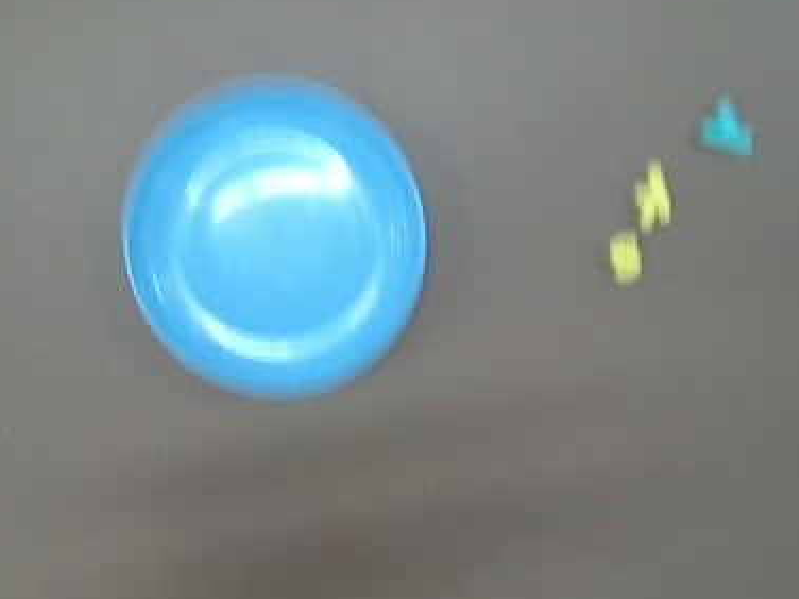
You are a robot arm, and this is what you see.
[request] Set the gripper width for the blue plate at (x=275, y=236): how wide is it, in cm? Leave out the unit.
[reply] 19.9
